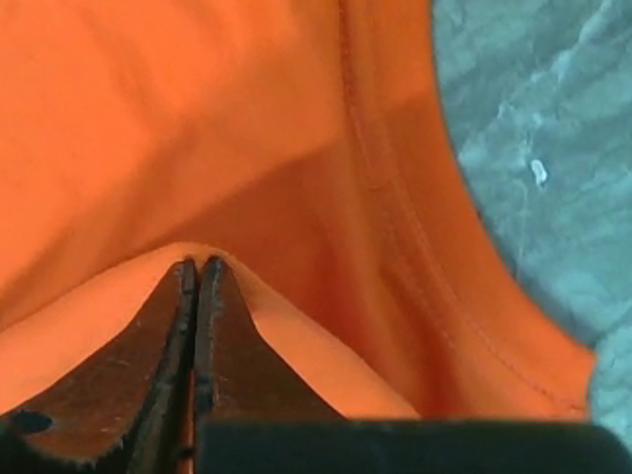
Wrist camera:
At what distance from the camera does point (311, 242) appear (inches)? The depth is 9.5 in.
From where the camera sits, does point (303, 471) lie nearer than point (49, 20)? Yes
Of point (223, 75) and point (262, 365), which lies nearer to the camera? Point (262, 365) is closer to the camera.
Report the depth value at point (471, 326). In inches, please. I'd say 9.7 in.
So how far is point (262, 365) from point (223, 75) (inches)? My estimate is 5.9 in.
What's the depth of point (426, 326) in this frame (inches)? Somewhere near 9.8 in.
